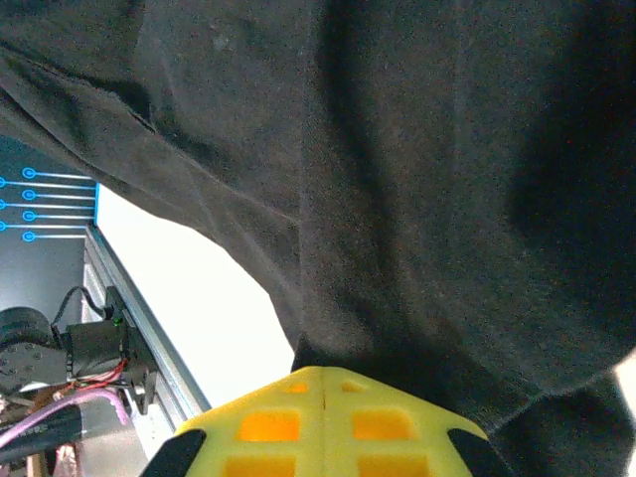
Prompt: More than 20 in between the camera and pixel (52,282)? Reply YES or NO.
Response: YES

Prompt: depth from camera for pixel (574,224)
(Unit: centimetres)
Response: 8.0 cm

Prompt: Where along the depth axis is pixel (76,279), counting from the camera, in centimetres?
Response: 72.7 cm

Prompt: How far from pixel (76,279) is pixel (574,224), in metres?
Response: 0.829 m

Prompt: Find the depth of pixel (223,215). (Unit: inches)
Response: 8.4 in

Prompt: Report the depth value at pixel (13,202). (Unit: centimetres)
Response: 62.4 cm

